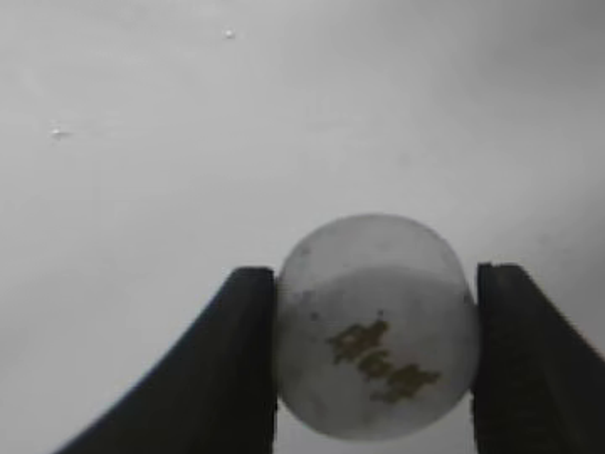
Quick one: depth of the white cap at (375, 325)? Use inches. Answer in a sentence. Answer: The distance from the camera to the white cap at (375, 325) is 4.4 in.
Quick one: depth of point (194, 115)? Use inches. Answer in a sentence. Answer: The distance from the camera to point (194, 115) is 8.0 in.
Quick one: depth of point (412, 167)? Use inches. Answer in a sentence. Answer: The distance from the camera to point (412, 167) is 7.9 in.
Quick one: depth of point (469, 138)? Use inches. Answer in a sentence. Answer: The distance from the camera to point (469, 138) is 7.6 in.
